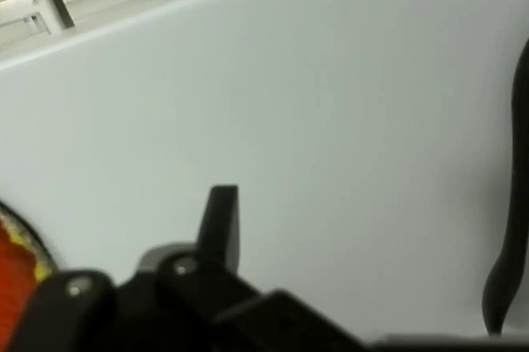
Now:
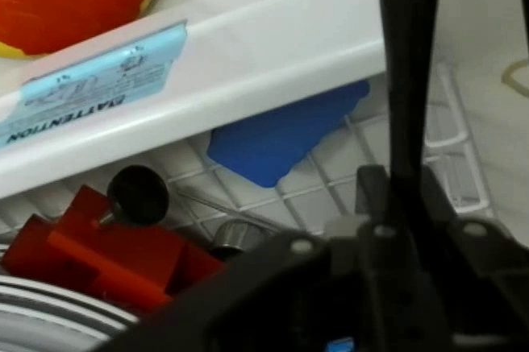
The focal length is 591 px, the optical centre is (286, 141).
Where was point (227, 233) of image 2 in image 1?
out of view
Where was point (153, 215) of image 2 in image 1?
out of view
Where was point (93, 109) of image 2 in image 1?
out of view
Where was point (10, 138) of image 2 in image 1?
out of view
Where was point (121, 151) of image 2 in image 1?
out of view
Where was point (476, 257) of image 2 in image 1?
on the gripper
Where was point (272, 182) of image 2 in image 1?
out of view
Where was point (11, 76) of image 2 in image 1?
out of view
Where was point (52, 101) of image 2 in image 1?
out of view
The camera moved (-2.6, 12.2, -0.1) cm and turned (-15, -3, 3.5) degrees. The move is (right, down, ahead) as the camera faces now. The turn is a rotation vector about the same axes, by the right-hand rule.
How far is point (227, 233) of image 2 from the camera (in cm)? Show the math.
In image 1: out of view, so can't triangulate
Depth ≈ 43.3 cm
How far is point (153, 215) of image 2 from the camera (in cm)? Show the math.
In image 1: out of view, so can't triangulate
Depth ≈ 35.4 cm
